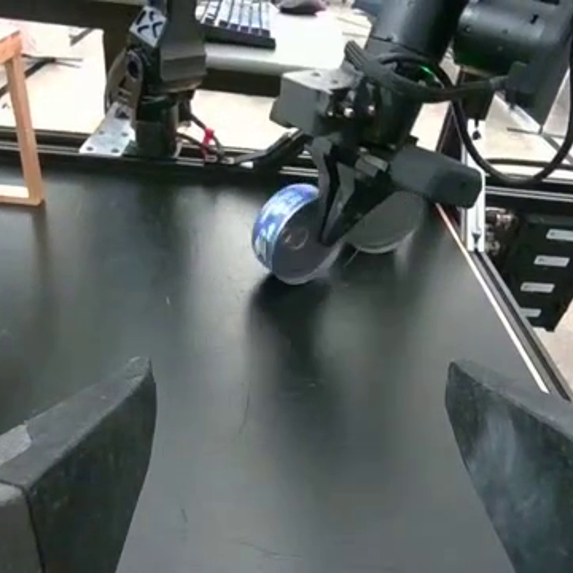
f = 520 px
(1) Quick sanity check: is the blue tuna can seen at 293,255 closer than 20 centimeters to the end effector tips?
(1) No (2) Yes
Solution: (1)
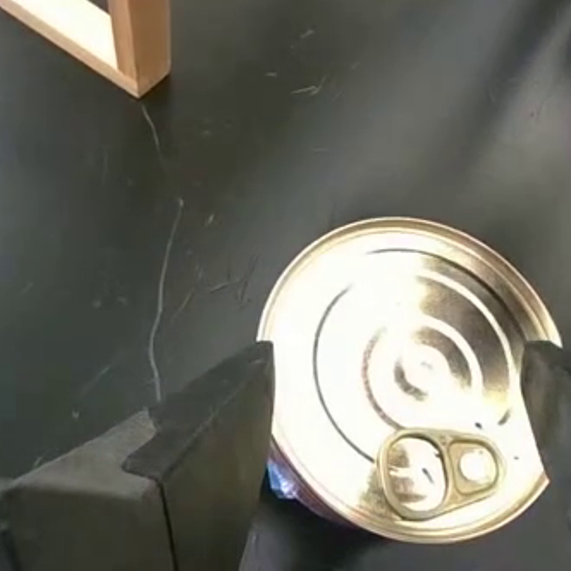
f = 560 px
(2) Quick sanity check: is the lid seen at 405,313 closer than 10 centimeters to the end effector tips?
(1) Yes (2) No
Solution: (1)
